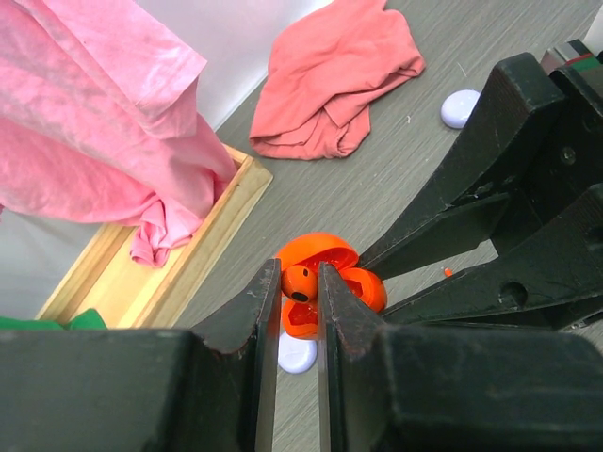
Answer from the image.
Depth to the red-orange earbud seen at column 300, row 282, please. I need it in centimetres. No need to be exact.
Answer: ~14 centimetres
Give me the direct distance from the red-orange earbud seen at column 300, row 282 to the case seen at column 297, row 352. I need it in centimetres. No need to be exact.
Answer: ~29 centimetres
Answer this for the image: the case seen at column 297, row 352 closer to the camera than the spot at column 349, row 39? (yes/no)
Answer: Yes
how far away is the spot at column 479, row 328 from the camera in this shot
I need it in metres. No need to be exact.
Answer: ~0.15 metres
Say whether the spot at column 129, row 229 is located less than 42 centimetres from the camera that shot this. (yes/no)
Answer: No
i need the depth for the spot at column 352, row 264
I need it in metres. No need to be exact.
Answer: ~0.16 metres
